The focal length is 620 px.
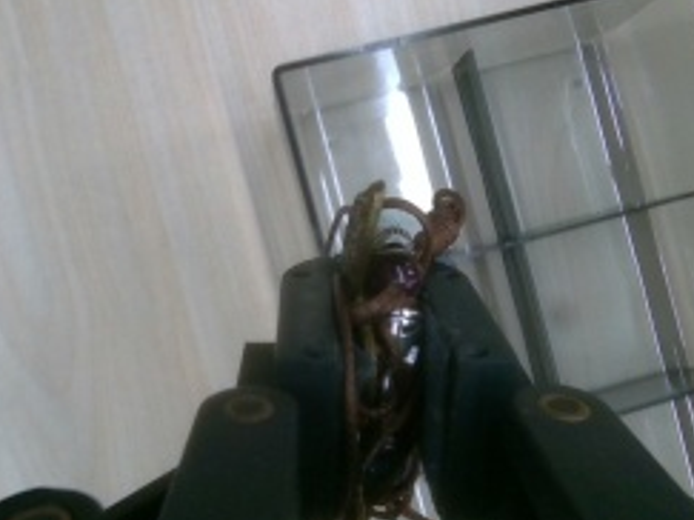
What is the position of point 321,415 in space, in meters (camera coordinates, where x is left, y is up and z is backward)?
(0.003, -0.020, -0.078)

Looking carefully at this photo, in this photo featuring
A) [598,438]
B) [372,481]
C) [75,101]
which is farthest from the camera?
[75,101]

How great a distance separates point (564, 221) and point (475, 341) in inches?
6.09

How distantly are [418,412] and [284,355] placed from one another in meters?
0.02

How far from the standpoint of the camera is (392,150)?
21.2 cm

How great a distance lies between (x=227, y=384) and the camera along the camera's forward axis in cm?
20.6

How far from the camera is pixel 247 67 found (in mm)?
208

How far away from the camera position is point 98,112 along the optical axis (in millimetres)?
202

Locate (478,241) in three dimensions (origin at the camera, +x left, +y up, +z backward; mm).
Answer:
(-44, 6, -214)

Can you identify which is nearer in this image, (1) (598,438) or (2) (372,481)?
(1) (598,438)

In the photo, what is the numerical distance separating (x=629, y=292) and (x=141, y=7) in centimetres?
19.3

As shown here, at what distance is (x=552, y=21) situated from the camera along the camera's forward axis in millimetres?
190

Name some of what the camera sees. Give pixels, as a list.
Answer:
- clear compartment box (564, 138)

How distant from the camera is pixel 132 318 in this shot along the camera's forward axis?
0.20 metres

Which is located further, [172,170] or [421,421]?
[172,170]

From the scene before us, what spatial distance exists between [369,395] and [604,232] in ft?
0.53

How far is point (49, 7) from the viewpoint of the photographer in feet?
0.66

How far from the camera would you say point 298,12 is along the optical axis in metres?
0.21
